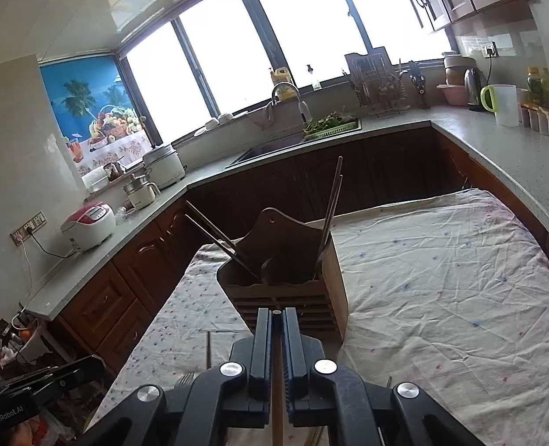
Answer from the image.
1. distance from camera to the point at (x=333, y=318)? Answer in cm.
31.8cm
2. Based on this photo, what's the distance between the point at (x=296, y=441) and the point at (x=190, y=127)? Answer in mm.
2412mm
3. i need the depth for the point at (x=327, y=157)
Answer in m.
1.302m
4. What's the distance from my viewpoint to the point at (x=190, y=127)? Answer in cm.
222.7cm
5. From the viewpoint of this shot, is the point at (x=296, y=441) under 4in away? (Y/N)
N
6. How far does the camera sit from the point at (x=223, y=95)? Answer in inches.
79.8in
